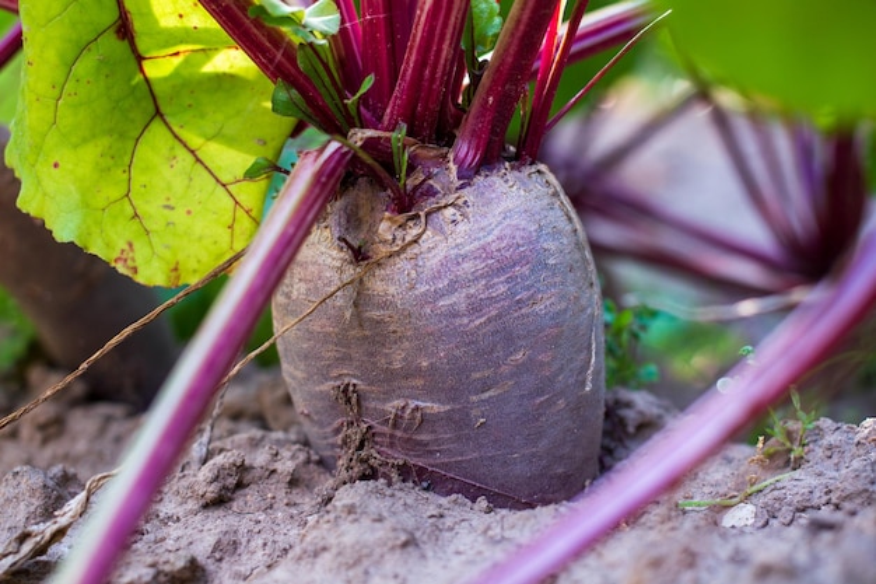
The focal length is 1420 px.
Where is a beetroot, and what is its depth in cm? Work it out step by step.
Pixel: (451, 336)
Edge pixels: (336, 199), (580, 490)
Size in pixels = √((580 − 336)² + (490 − 199)²) = 380 px
True size ≈ 10.0 cm
Depth = focal length × true size / size in pixels = 1420 × 10.0 / 380 = 37.4 cm
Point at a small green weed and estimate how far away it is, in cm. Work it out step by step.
Pixel: (627, 346)
Edge pixels: (624, 308), (630, 387)
Size in pixels = √((630 − 624)² + (387 − 308)²) = 79 px
True size ≈ 2.6 cm
Depth = focal length × true size / size in pixels = 1420 × 2.6 / 79 = 46.7 cm
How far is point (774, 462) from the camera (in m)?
0.39
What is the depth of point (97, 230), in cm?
39.9
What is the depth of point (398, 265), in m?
0.37
